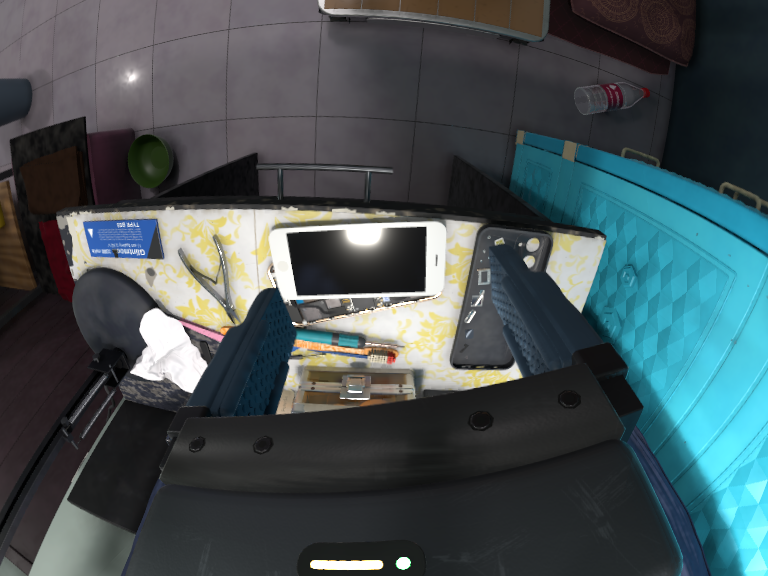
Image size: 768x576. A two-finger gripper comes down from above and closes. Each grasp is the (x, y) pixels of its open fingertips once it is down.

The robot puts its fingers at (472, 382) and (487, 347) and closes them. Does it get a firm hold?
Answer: Yes

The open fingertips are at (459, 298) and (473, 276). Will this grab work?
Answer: No

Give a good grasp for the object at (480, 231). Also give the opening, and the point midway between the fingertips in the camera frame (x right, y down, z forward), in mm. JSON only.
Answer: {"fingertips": [[450, 302], [475, 303]], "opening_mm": 25, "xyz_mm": [76, 14, 321]}

